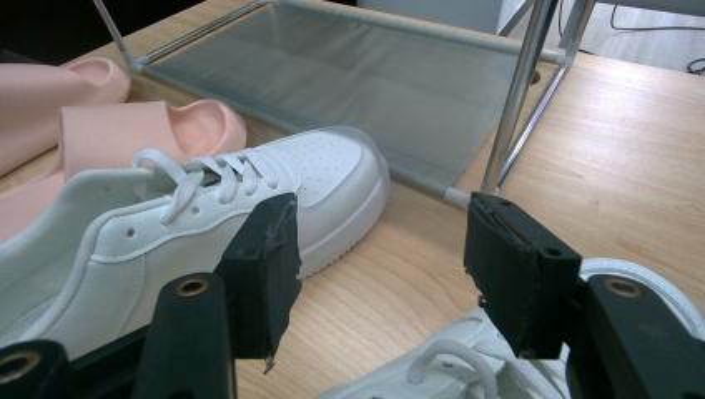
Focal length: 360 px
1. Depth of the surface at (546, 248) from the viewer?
7.1 centimetres
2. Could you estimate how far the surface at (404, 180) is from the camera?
30.3 centimetres
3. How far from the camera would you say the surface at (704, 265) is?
23.8 centimetres
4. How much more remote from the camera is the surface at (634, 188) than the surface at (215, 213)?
9.5 centimetres
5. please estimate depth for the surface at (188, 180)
19.5 centimetres
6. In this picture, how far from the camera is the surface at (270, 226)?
8.5 centimetres
